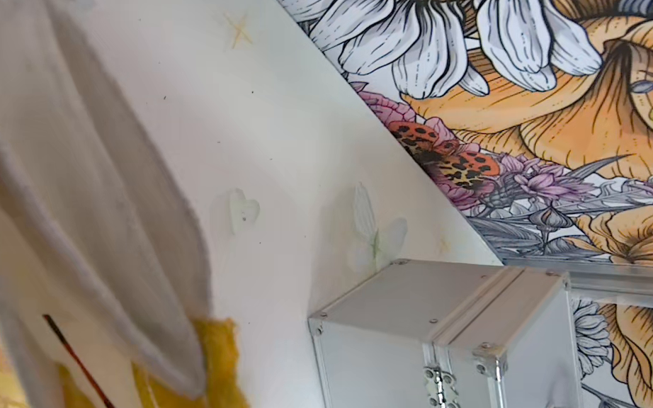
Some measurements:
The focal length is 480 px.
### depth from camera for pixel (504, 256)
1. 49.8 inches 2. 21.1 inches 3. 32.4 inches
3

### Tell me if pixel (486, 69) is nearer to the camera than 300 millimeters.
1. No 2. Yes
1

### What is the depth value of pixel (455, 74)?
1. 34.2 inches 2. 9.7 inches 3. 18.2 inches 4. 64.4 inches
3

